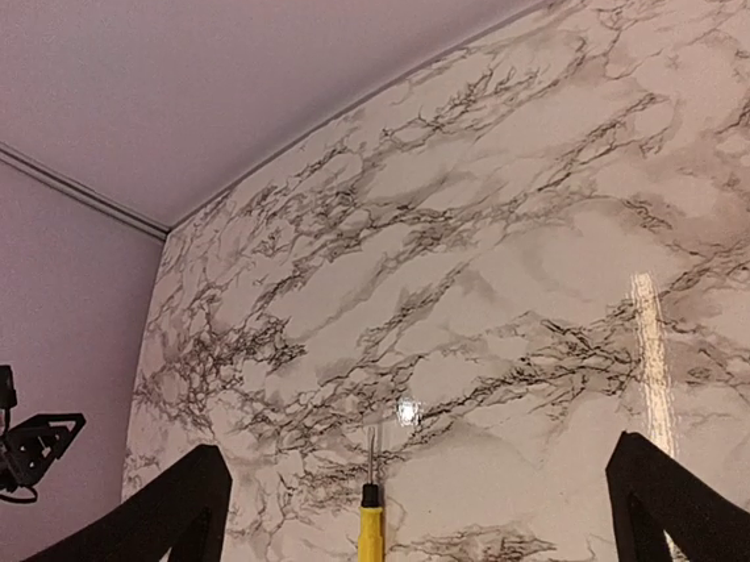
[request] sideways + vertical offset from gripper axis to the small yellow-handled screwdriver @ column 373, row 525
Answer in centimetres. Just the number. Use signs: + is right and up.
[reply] -3.2, -24.6
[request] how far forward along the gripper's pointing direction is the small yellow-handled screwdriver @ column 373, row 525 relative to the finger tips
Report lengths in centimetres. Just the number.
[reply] 11.5
